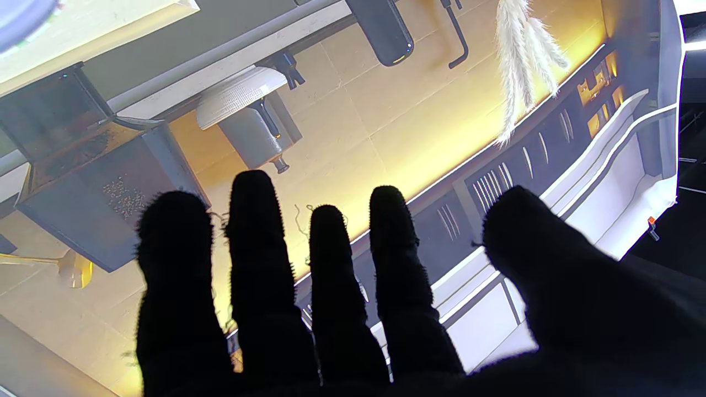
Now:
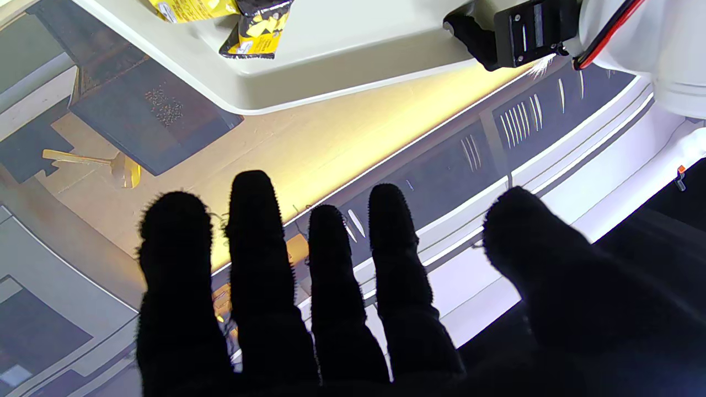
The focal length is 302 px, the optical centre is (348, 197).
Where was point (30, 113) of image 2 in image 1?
out of view
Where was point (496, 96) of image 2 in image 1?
[466, 166]
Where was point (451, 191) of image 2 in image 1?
[433, 262]
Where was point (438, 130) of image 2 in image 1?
[413, 202]
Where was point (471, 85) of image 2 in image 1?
[441, 158]
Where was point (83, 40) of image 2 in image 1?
[39, 137]
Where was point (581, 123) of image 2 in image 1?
[550, 186]
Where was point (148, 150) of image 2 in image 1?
[103, 245]
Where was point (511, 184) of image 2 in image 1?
hidden
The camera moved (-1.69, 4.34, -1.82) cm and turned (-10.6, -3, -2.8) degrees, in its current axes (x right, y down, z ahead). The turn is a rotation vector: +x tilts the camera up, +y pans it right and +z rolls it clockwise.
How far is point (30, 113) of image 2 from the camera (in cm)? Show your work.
In image 1: out of view, so can't triangulate
Depth by eye ≈ 40.2 cm
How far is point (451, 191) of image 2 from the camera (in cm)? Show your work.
In image 1: (433, 262)
Lens distortion: small
With the camera's turn undone = (433, 262) rotated by (10.6, 3, 2.8) degrees = (446, 210)
Parallax in y = 210 - 191 = 19 px
Pixels from centre = 210 - 197 = 13 px
Depth = (focal length · move down - pixels from centre · move ahead) / parallax = (302 · 4.34 - 13 · (-1.82)) / 19 = (1310.68 - (-23.66)) / 19 = 1334.34 / 19 = 70.2 cm
